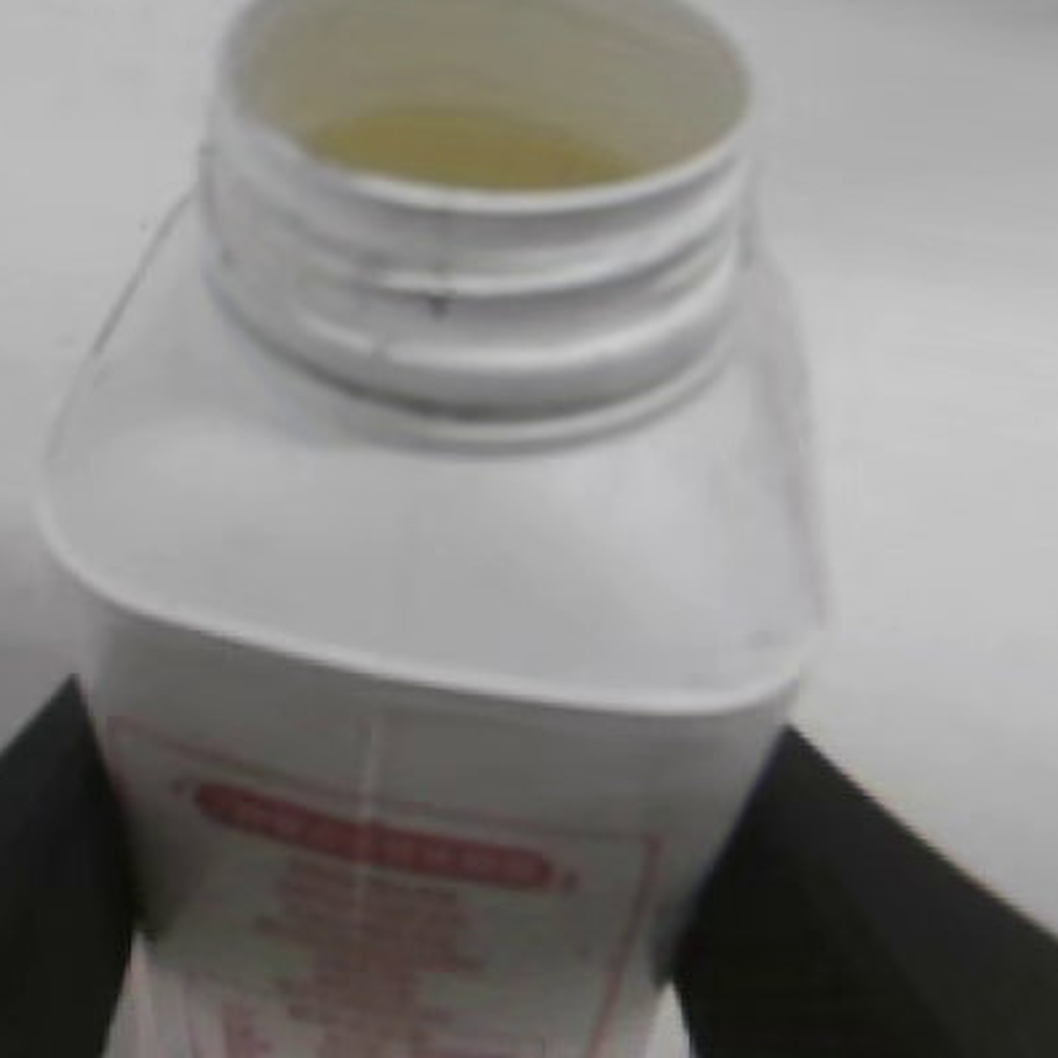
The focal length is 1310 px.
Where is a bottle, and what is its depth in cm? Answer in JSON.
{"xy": [468, 824], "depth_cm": 8.3}
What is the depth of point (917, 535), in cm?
21.1
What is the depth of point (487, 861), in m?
0.085
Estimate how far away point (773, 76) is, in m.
0.321
